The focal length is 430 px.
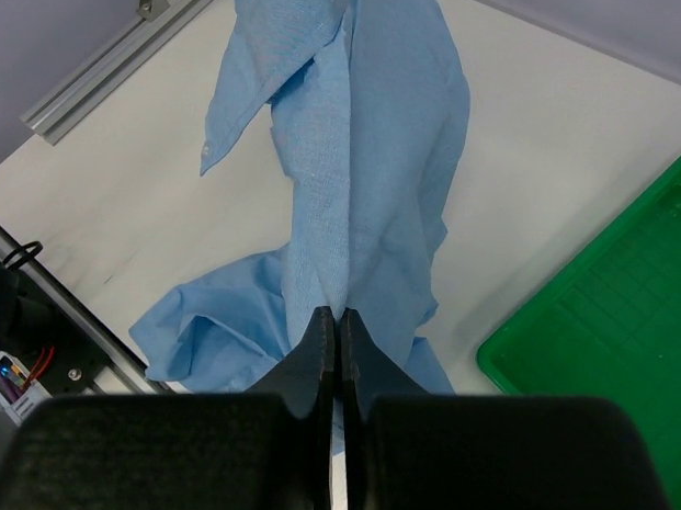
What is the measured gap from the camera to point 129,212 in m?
0.578

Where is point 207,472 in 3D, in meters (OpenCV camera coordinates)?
(-0.009, 0.015, 0.030)

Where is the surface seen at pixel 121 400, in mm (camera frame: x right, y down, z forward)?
(-17, 11, 33)

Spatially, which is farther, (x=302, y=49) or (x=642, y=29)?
(x=642, y=29)

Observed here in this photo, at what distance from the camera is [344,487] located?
0.060m

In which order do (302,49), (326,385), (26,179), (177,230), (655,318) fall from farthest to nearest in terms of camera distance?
(26,179) → (177,230) → (655,318) → (302,49) → (326,385)

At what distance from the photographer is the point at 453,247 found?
20.16 inches

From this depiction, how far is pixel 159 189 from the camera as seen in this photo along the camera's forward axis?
587mm

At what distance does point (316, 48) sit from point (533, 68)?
1.829 ft

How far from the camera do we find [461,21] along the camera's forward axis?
650mm

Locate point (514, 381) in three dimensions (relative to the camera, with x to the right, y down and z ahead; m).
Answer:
(0.183, 0.133, 0.446)

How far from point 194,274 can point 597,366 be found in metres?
0.469

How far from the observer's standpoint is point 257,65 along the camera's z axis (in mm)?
174

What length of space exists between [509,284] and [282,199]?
0.976ft

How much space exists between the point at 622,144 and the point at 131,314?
65.2cm

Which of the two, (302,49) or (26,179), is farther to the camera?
(26,179)

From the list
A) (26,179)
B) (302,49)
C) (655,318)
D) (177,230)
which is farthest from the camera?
(26,179)

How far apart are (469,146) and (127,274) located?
470 mm

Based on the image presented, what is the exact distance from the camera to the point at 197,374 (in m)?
0.472

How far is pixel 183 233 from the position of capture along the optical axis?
556 millimetres

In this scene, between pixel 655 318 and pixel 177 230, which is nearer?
pixel 655 318

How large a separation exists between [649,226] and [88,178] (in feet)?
2.399

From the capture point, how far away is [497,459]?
0.030 metres
